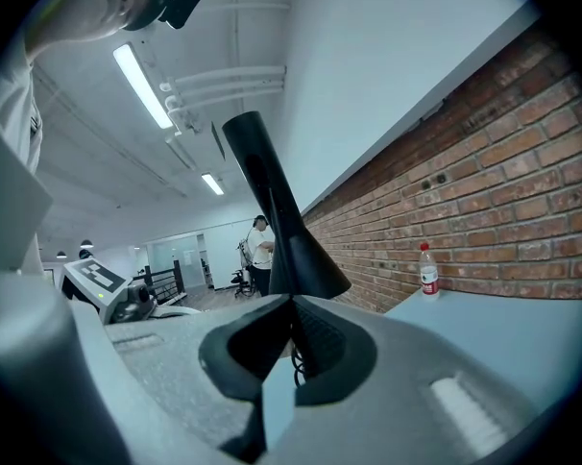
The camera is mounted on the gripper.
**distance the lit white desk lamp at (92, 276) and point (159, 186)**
No lit white desk lamp in this image.

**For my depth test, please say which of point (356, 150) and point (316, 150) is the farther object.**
Point (316, 150).

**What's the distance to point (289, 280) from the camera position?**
164 mm.

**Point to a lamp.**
(288, 246)

